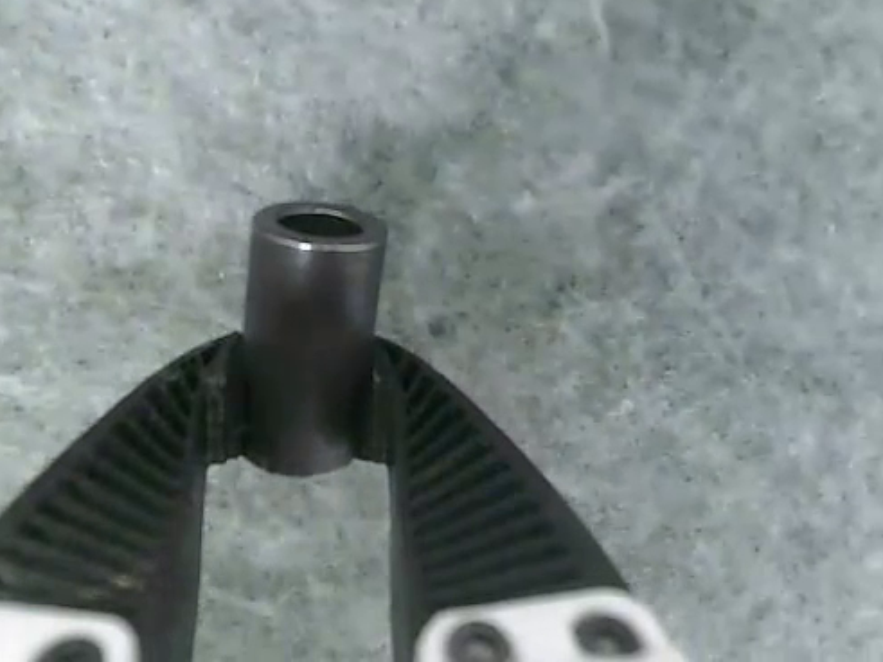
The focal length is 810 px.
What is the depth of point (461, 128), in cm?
13.3
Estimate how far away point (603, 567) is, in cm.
8.4
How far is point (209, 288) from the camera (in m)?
0.135
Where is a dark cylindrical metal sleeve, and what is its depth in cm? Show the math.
Pixel: (315, 252)
Opposite edges: (294, 473), (322, 203)
Size in the image = sqrt((322 - 294)^2 + (473 - 203)^2) = 271 px
Physical size: about 4.0 cm
Distance from the camera = focal length * physical size / size in the image = 810 * 4.0 / 271 = 12.0 cm
